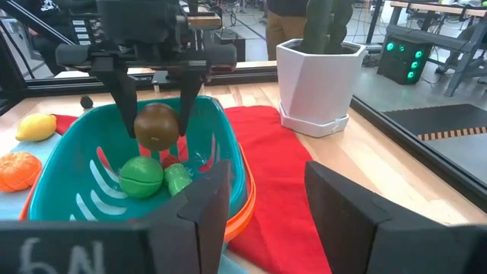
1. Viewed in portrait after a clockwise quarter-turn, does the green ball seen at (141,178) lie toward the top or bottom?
top
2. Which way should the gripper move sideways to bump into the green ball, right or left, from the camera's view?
left
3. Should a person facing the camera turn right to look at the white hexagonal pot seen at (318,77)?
no
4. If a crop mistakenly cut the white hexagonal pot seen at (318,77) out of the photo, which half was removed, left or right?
right
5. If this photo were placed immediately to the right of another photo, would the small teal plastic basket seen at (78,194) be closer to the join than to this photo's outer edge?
yes
